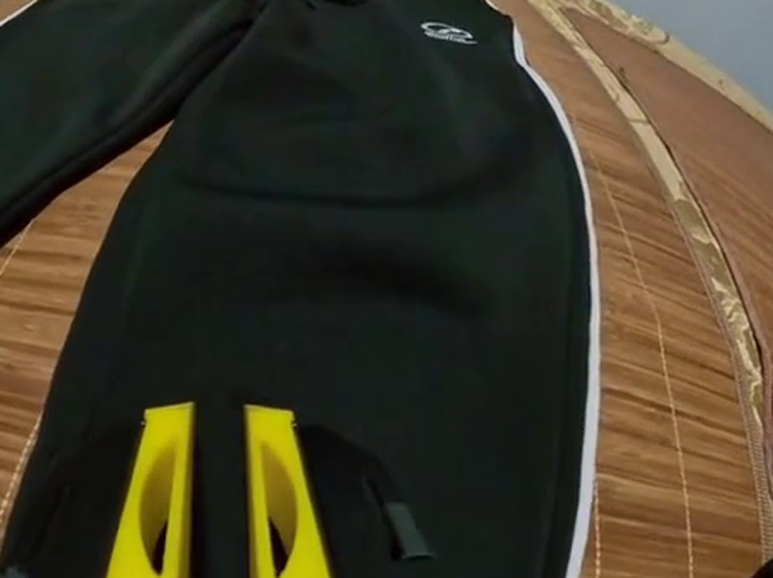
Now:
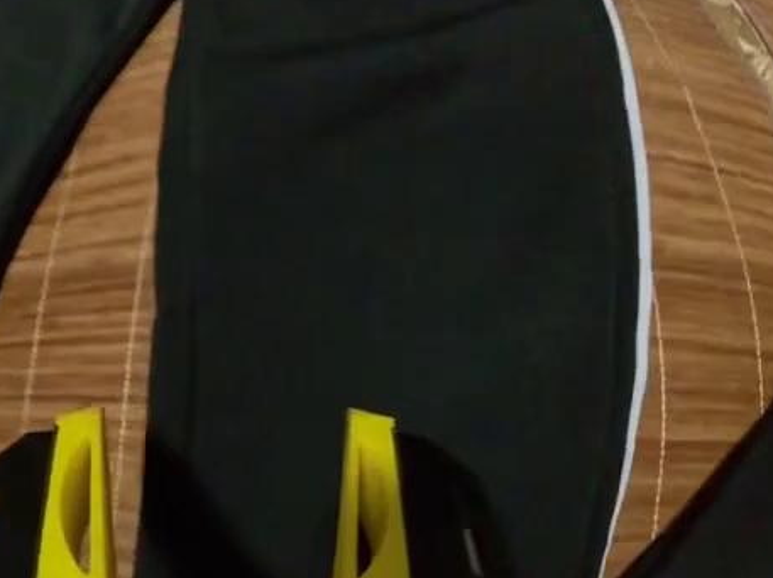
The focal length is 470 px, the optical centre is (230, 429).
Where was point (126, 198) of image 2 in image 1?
[57, 303]
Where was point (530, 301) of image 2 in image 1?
[466, 530]
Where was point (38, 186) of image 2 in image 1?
out of view
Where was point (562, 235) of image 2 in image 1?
[509, 463]
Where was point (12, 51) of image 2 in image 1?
[0, 106]
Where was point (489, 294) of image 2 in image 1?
[425, 517]
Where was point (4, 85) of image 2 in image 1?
out of view
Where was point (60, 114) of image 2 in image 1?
[20, 189]
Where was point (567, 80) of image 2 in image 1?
[540, 300]
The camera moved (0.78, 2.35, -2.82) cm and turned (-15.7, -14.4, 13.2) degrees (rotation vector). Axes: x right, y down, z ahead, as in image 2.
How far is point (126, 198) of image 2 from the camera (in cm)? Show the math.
Same point in image 1: (57, 303)
Lens distortion: too large to triangulate
Depth by eye ≈ 24.3 cm
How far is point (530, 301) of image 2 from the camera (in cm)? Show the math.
Same point in image 1: (466, 530)
Lens distortion: too large to triangulate
Depth by eye ≈ 17.0 cm
